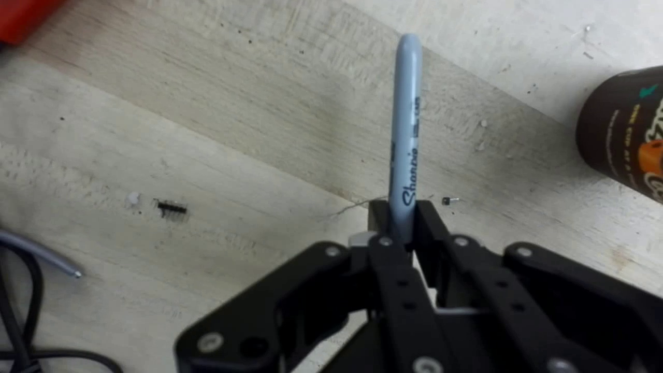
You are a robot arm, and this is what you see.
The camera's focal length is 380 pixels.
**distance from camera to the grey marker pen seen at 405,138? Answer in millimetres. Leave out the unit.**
156

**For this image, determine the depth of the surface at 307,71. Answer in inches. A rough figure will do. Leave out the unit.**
8

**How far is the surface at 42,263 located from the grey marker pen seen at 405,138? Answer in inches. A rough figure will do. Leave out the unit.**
8

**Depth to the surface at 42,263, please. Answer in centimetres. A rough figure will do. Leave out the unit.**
21

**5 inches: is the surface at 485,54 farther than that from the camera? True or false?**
True.

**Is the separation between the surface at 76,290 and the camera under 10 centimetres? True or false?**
False.

